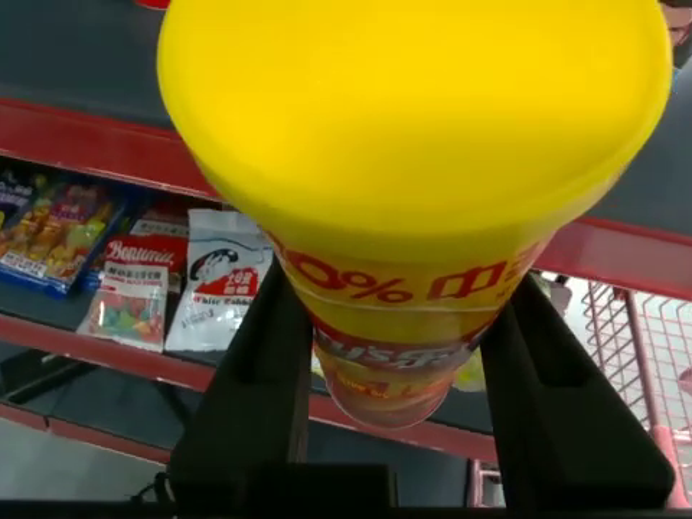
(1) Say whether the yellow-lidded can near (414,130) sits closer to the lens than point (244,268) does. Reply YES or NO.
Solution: YES.
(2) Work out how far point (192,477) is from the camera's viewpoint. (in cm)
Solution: 6.7 cm.
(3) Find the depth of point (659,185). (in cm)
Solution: 28.8 cm.
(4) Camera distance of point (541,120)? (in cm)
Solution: 5.5 cm.
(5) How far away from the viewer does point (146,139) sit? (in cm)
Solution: 31.3 cm.
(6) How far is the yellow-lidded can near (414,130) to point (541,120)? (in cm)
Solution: 1.5 cm.
